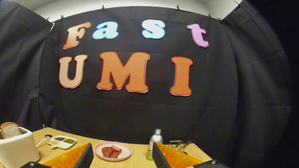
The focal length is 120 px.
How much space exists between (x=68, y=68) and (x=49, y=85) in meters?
0.306

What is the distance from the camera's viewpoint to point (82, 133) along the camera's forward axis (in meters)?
0.749

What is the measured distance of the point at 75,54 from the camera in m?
0.857

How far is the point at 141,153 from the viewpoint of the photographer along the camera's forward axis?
0.499 metres

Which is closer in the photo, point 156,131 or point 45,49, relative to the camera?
point 156,131

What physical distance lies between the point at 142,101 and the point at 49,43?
1.255m

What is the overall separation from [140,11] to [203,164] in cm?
128.9

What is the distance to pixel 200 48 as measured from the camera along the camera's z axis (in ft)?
3.020

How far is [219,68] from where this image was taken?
0.896 metres

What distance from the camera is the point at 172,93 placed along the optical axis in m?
0.814

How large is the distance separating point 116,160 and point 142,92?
0.516 metres

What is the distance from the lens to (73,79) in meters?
0.817

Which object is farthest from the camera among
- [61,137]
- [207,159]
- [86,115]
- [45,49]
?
[45,49]

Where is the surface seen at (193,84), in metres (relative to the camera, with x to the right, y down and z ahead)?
(0.330, -0.004, 0.841)

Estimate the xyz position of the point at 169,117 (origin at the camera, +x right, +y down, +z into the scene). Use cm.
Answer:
(15.1, 26.3, 77.9)

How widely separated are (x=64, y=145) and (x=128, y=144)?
0.378 meters

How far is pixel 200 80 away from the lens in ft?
2.799

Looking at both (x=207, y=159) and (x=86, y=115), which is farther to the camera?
(x=86, y=115)

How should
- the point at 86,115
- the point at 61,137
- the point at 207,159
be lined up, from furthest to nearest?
1. the point at 86,115
2. the point at 61,137
3. the point at 207,159

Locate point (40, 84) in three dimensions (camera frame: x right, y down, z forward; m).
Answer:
(-1.086, -0.032, 0.814)

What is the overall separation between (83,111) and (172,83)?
71.7 centimetres

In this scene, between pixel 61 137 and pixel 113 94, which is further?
pixel 113 94

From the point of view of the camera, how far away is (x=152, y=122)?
2.506 feet
